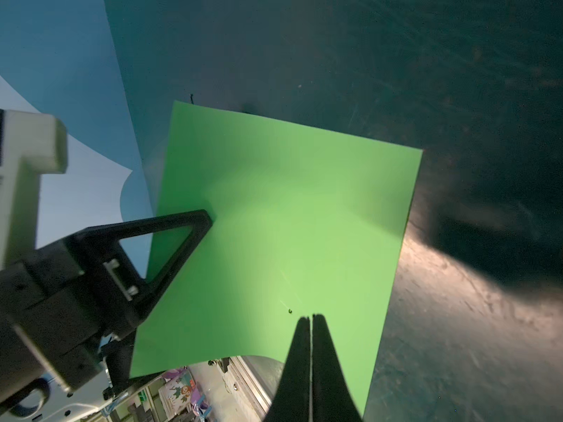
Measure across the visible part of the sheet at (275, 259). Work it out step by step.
Actual size ≈ 17.6 cm
Edge pixels: (259, 356), (298, 124)
Size in the image = √((298 - 259)² + (356 - 124)²) = 235 px
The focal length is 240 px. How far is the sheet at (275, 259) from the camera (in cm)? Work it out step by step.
Depth = focal length × actual size / size in the image = 240 × 17.6 / 235 = 18.0 cm
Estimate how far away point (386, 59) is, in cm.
9.8
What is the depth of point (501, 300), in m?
0.089
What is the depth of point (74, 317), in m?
0.118
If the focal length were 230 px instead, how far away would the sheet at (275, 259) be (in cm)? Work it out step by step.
Depth = focal length × actual size / size in the image = 230 × 17.6 / 235 = 17.2 cm
